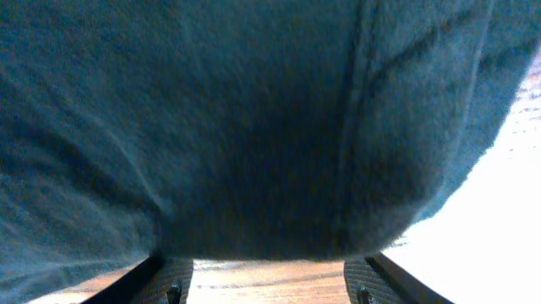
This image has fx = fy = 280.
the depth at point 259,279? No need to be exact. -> 12 cm
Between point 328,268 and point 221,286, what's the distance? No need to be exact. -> 5 cm
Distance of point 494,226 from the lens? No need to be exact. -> 9 cm
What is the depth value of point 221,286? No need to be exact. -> 12 cm
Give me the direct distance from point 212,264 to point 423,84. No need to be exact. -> 10 cm
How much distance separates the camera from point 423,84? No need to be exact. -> 8 cm
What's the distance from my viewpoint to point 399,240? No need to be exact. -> 10 cm
